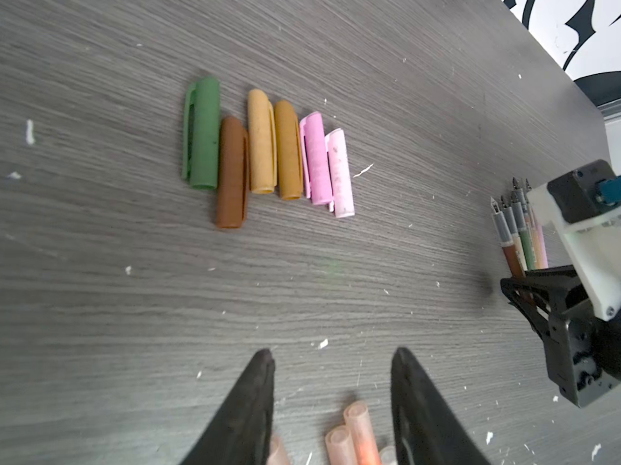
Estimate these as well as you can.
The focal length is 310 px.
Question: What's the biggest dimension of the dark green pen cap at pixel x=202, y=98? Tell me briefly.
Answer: Probably 0.057 meters.

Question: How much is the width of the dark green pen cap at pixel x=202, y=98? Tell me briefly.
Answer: Somewhere near 0.020 meters.

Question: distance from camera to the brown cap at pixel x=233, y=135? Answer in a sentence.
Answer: I'd say 0.175 meters.

